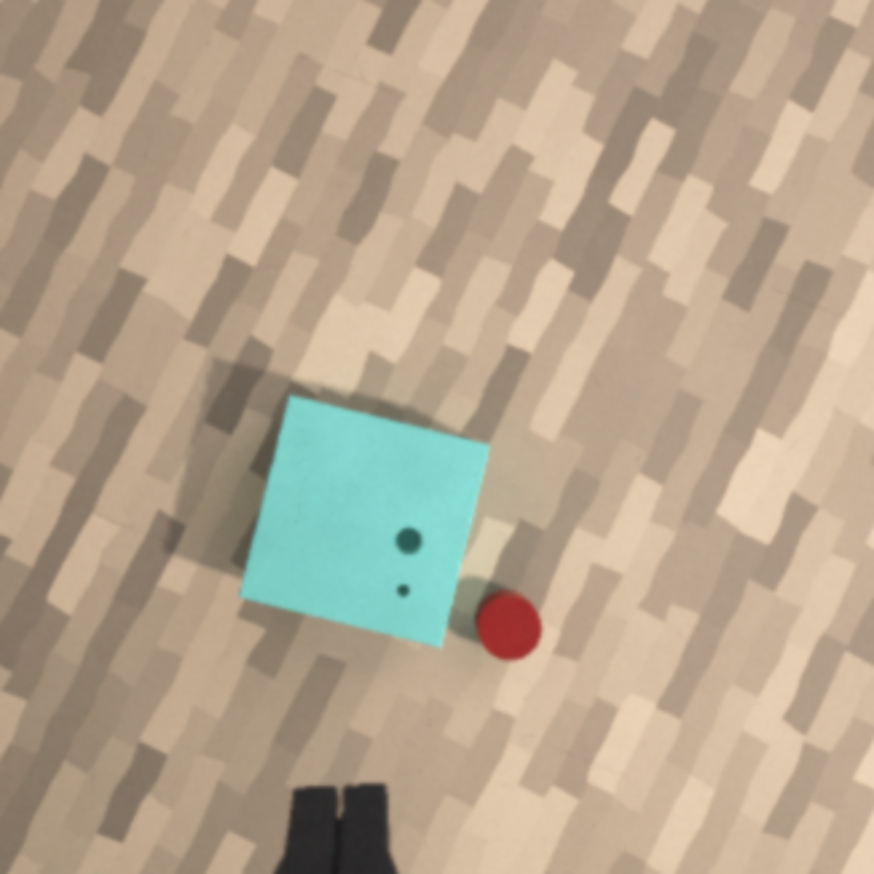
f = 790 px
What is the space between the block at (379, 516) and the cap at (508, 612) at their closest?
~13 mm
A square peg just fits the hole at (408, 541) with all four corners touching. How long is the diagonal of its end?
~9 mm
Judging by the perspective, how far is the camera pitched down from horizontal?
~87 degrees
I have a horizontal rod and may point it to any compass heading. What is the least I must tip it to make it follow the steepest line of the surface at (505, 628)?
~0 degrees
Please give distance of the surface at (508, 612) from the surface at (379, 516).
~59 mm
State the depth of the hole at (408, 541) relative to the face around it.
~9 mm
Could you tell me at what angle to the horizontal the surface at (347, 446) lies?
~0 degrees
